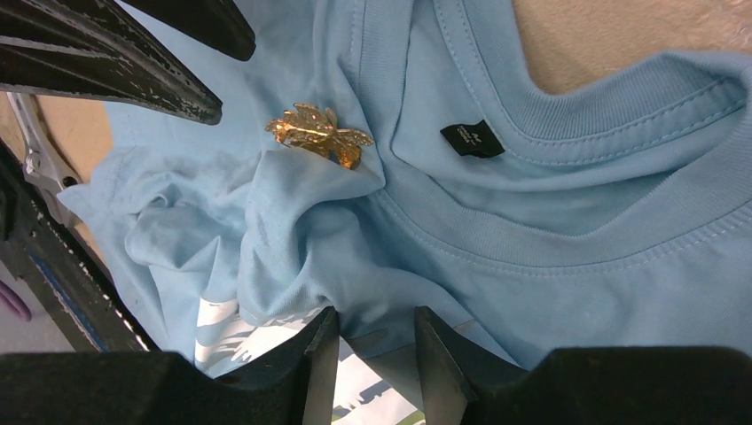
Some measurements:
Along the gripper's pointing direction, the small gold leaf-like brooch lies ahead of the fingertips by 5 centimeters.
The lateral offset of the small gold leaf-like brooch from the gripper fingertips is 3 centimeters to the left.
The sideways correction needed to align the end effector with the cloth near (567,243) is 7 centimeters to the right.
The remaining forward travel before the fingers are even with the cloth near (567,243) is 1 centimeter.
